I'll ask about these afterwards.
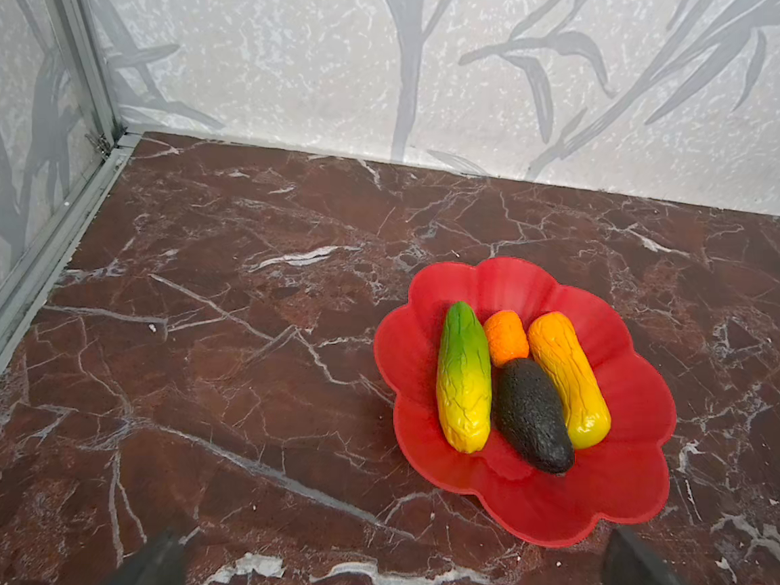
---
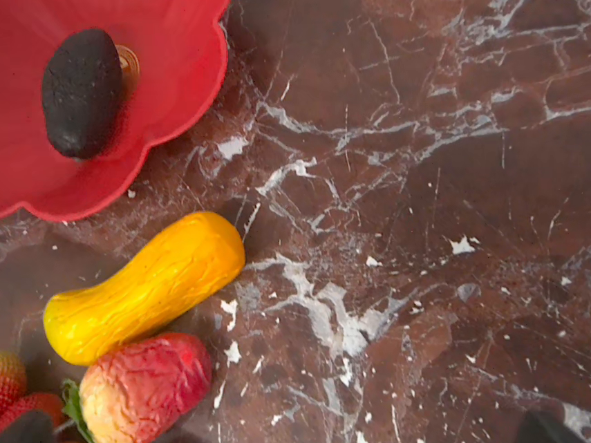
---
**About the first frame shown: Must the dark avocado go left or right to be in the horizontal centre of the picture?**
left

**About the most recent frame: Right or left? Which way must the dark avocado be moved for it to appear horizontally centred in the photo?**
right

